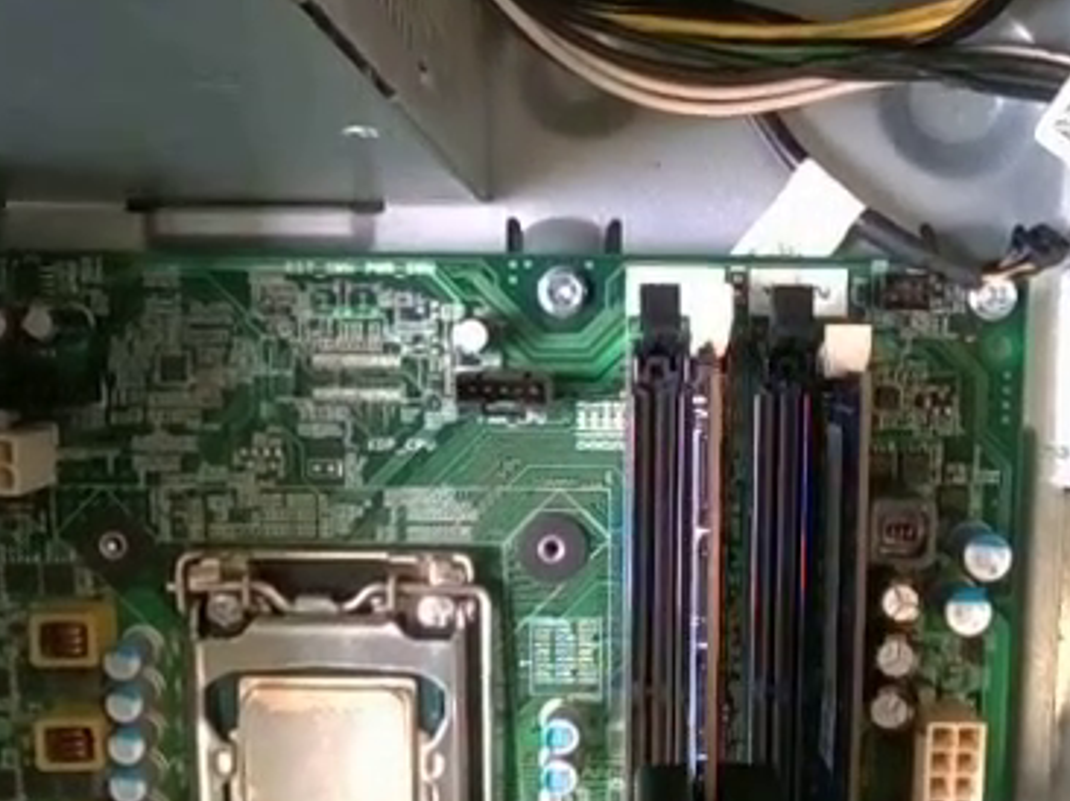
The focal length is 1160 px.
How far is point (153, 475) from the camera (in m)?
0.195
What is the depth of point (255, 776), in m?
0.197
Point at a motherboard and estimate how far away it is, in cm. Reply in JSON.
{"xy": [156, 609], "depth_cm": 19.8}
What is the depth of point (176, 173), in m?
0.164
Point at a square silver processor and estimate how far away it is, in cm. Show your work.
Location: (325, 741)
Edges: (238, 770), (417, 765)
Size in pixels = √((417 − 238)² + (770 − 765)²) = 179 px
True size ≈ 3.0 cm
Depth = focal length × true size / size in pixels = 1160 × 3.0 / 179 = 19.4 cm
